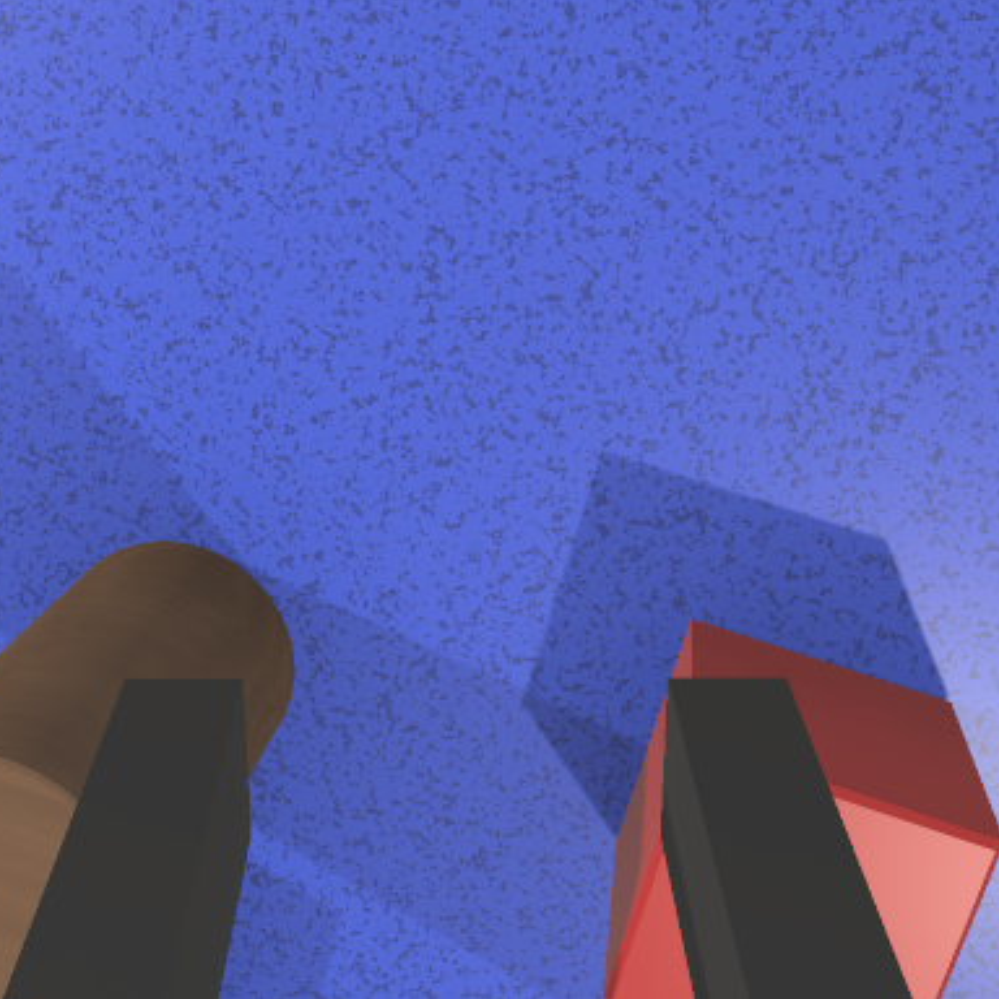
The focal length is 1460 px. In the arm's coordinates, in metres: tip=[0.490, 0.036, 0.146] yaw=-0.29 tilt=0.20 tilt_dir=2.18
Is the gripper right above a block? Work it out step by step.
Block: pixel (880, 794)
Going straight down, the gripper lands at: (569, 387)
Gap right in the picture: about 0.054 m
Gap up in the picture: about -0.053 m
Picture right, in the arm's axes = (cos(yaw), sin(yaw)) = (cos(-0.29), sin(-0.29)) = (0.958, -0.286)
Picture up, in the arm's axes = (-sin(yaw), cos(yaw)) = (0.286, 0.958)
Move = gap right * picture right + gap up * picture up = 0.054 * (0.958, -0.286) + (-0.053) * (0.286, 0.958) = (0.037, -0.066) m
Target = tip + move = (0.490, 0.036) + (0.037, -0.066) = (0.527, -0.030) m
Distance to move = sqrt(0.037^2 + (-0.066)^2) = 0.076 m
Lined up (within 0.02 m)? 0.076 >= 0.02, so no
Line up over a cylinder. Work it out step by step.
Cylinder: pixel (22, 763)
Going straight down, the gripper lands at: (569, 387)
Gap right in the picture: about -0.072 m
Gap up in the picture: about -0.036 m
Picture right, in the arm's axes = (cos(yaw), sin(yaw)) = (cos(-0.29), sin(-0.29)) = (0.958, -0.286)
Picture up, in the arm's axes = (-sin(yaw), cos(yaw)) = (0.286, 0.958)
Move = gap right * picture right + gap up * picture up = -0.072 * (0.958, -0.286) + (-0.036) * (0.286, 0.958) = (-0.079, -0.014) m
Target = tip + move = (0.490, 0.036) + (-0.079, -0.014) = (0.411, 0.022) m
Distance to move = sqrt((-0.079)^2 + (-0.014)^2) = 0.080 m
Lined up to begin with (within 0.02 m)? 0.080 >= 0.02, so no
